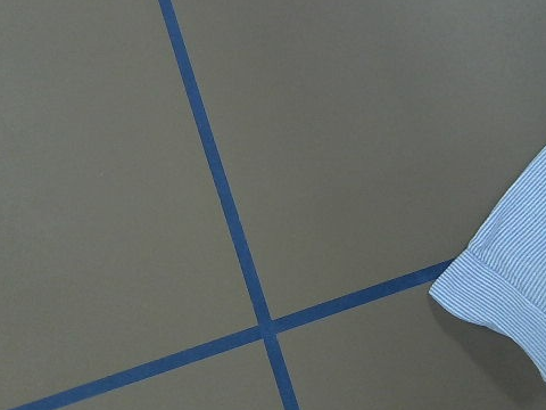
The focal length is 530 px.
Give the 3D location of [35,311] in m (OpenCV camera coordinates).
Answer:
(-0.174, 0.078, 0.396)

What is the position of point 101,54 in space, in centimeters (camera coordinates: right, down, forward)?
(-13.9, -12.3, 43.2)

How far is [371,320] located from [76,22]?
0.336 meters

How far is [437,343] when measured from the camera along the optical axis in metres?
0.375

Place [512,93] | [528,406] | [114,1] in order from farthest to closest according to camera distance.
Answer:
[114,1] > [512,93] > [528,406]

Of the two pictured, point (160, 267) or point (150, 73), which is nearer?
point (160, 267)

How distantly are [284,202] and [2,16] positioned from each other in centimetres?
28.5

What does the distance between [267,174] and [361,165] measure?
7.2 centimetres

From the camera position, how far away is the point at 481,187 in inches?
15.52

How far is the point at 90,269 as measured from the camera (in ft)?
1.311

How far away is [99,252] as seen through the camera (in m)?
0.401

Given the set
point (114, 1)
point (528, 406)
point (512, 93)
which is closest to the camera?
point (528, 406)

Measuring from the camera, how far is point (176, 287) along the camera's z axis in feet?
1.290

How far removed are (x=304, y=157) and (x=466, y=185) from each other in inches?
4.90

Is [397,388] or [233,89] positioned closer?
[397,388]

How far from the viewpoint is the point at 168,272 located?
395mm

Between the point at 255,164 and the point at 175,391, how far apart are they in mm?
174

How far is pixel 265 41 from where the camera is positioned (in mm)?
426

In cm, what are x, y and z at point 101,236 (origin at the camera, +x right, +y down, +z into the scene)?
(-12.9, 2.3, 40.4)

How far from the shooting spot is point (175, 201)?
0.405 meters

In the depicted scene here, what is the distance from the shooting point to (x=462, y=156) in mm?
399

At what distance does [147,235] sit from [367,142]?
0.182 m

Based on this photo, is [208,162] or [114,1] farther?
[114,1]
